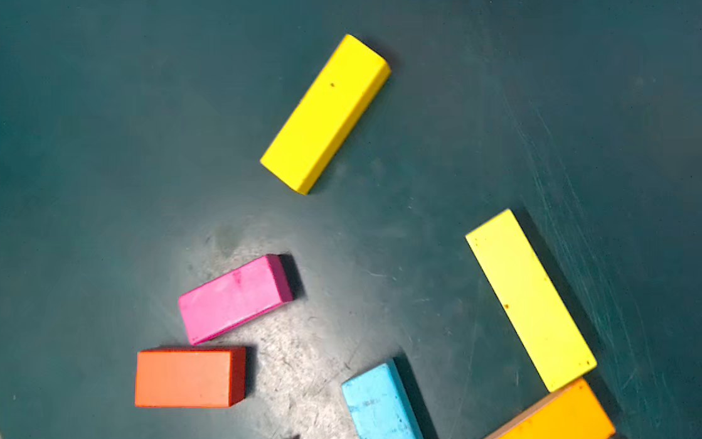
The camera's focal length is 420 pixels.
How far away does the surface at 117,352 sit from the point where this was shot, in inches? 12.1 in
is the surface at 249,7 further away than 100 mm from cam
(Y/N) Y
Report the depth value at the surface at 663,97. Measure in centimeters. 21.5 cm
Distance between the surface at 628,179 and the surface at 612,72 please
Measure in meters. 0.061 m
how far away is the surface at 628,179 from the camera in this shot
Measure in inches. 8.5 in
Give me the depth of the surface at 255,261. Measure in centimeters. 26.8 cm
